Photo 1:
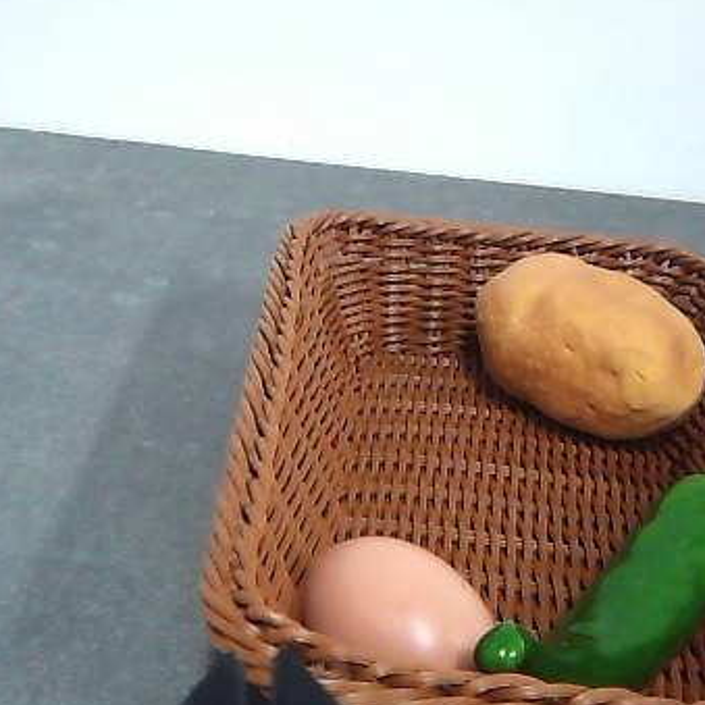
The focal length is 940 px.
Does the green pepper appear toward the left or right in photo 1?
right
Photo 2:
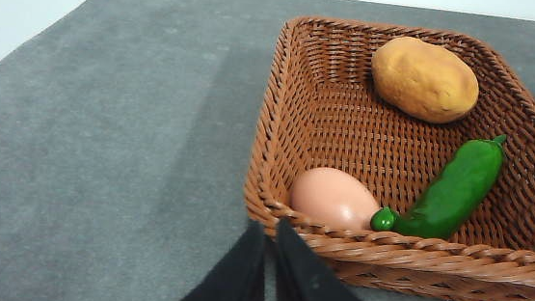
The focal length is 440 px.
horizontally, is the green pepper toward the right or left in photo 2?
right
